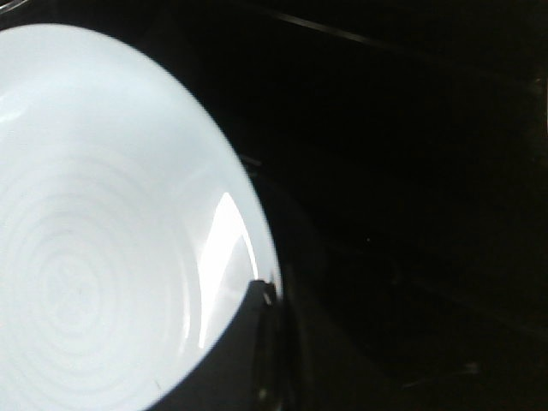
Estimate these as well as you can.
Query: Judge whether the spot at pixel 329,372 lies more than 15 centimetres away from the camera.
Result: no
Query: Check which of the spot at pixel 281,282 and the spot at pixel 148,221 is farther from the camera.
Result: the spot at pixel 148,221
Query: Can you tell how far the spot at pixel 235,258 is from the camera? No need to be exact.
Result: 13 centimetres
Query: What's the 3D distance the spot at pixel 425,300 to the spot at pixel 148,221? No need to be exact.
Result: 12 centimetres
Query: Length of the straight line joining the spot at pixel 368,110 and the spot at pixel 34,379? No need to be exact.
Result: 17 centimetres
